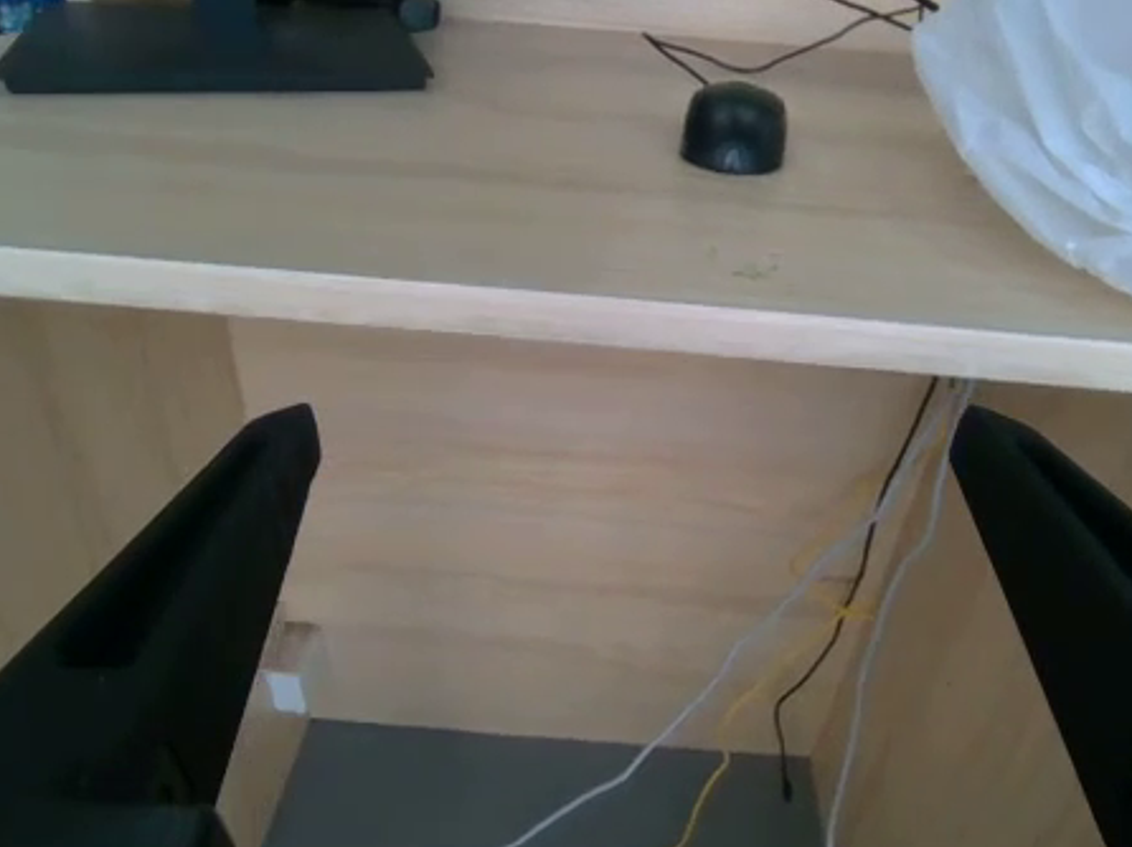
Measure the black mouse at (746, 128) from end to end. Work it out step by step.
Actual size ≈ 4.8 cm
Edge pixels: (684, 128), (785, 128)
Apparent size = 785 - 684 = 101 px
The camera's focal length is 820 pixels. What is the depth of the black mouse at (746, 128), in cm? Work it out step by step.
Depth = focal length * actual size / apparent size = 820 * 4.8 / 101 = 39.0 cm
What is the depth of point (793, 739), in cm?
105.4
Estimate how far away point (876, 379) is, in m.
0.747
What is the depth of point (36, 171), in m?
0.328
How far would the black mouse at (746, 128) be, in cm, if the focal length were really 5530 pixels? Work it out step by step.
Depth = focal length * actual size / apparent size = 5530 * 4.8 / 101 = 262.8 cm
